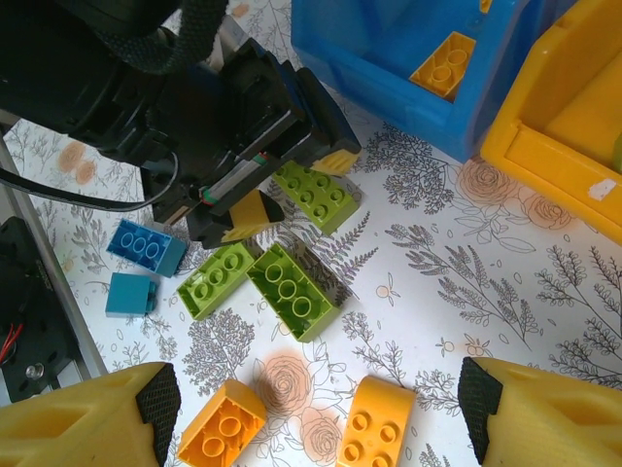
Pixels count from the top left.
Query: What's the grasp width for the blue brick at [154, 250]? No need to be exact.
Result: 3 cm
Query: What's the end-to-end length of the lime green brick at [221, 274]? No need to be exact.
Result: 6 cm
Query: If I'm looking through this camera, how far away is the blue brick at [154, 250]? No need to be exact.
Result: 31 cm
